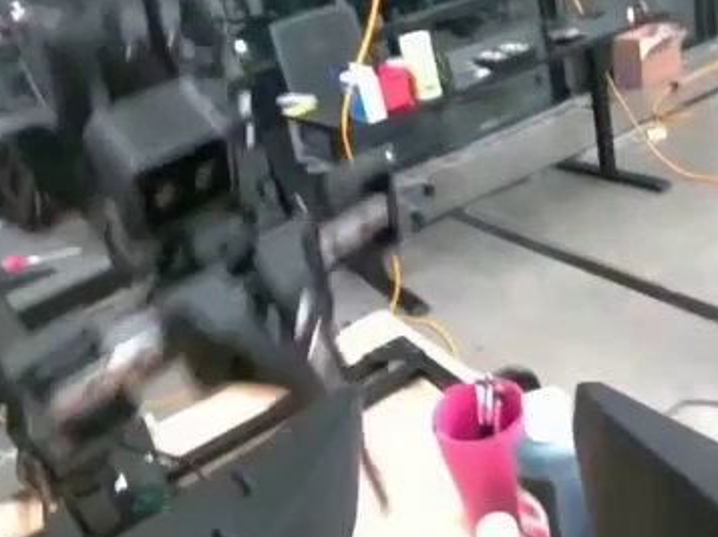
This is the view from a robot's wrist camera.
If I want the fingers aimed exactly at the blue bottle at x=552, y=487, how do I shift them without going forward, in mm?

right: 68; down: 186

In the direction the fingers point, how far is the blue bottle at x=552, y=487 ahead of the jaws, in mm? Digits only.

226

